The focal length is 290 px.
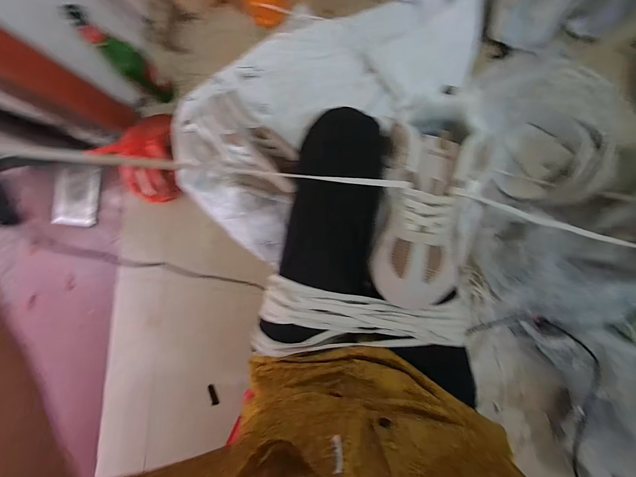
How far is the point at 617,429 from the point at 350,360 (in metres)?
0.63

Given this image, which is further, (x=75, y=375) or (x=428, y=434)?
(x=75, y=375)

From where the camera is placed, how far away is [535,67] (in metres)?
0.66

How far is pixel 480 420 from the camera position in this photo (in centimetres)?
35.3

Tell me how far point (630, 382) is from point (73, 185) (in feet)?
4.56

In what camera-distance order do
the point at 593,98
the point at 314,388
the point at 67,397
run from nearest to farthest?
1. the point at 314,388
2. the point at 593,98
3. the point at 67,397

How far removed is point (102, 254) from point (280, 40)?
0.61m

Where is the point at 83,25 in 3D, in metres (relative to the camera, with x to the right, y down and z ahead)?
(-0.474, -0.431, 0.586)

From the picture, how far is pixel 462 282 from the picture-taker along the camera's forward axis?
2.355ft

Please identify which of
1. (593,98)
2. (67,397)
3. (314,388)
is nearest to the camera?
(314,388)

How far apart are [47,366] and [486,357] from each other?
3.942 ft

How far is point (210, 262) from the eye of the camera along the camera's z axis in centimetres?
79.3

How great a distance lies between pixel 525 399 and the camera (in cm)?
69.3

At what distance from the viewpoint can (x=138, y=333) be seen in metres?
0.80

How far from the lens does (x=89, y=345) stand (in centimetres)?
91.9

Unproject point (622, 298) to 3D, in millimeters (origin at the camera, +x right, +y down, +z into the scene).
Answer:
(595, 117, 567)

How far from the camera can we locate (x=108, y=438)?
76.1 centimetres

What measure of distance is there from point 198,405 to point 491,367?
2.579ft

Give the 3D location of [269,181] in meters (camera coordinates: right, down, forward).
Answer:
(-0.102, -0.120, 0.607)

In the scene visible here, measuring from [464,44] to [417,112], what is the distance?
0.47 m

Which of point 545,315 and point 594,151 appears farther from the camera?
point 545,315

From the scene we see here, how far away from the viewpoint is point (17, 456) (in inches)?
7.59

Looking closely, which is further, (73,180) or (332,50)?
(73,180)
